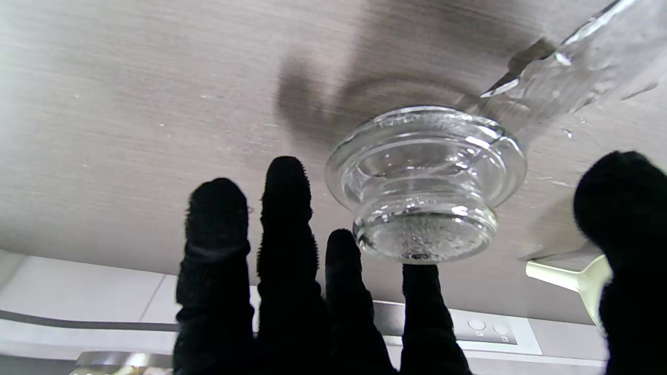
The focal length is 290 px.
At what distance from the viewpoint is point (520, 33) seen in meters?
0.095

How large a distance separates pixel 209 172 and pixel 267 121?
0.068 meters

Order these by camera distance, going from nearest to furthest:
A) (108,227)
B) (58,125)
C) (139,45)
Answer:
1. (139,45)
2. (58,125)
3. (108,227)

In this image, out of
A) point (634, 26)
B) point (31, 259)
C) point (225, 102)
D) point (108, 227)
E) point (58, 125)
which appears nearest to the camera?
point (634, 26)

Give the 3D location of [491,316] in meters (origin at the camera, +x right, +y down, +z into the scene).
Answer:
(0.244, 0.213, 0.457)

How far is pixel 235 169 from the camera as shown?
175 millimetres

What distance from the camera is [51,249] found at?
37.4 centimetres

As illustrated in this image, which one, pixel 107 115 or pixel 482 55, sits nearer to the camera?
pixel 482 55

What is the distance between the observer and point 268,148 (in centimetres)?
15.6

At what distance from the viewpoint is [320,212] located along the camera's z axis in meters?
0.213

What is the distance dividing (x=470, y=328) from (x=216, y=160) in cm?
49.0

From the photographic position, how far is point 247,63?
0.371 feet

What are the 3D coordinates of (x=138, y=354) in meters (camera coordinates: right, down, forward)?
(-0.267, 0.226, 0.373)

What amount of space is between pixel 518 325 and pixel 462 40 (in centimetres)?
55.4

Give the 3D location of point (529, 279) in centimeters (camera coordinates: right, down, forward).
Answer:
(20.7, 10.4, 31.0)

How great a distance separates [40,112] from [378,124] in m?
0.177

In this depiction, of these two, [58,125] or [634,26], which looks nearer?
[634,26]

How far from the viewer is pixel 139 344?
0.383m

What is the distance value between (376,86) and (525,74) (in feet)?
0.185

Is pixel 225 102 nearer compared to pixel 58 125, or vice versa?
pixel 225 102

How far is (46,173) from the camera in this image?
201 mm

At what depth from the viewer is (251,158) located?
0.165m

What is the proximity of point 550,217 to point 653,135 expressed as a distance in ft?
0.270
